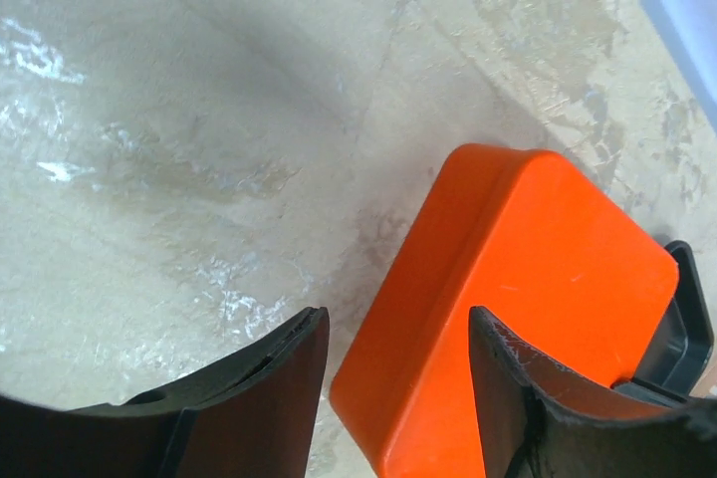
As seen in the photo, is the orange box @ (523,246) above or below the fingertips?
above
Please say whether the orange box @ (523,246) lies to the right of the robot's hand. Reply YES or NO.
YES
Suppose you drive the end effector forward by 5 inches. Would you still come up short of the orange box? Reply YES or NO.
NO
